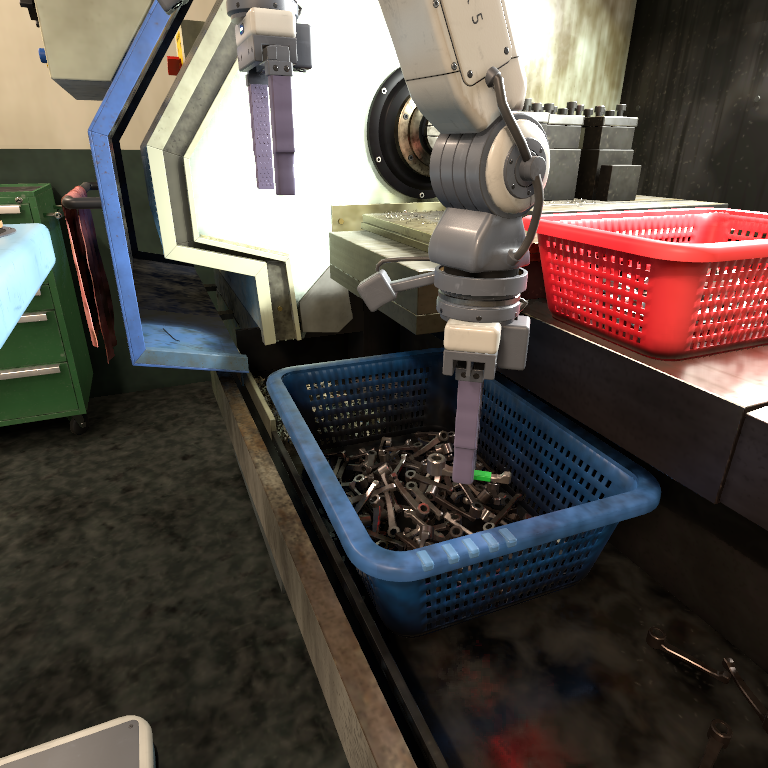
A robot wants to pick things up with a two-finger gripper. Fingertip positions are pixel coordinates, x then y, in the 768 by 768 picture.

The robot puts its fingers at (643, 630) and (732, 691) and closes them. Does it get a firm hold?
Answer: Yes

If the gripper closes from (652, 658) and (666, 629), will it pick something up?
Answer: Yes

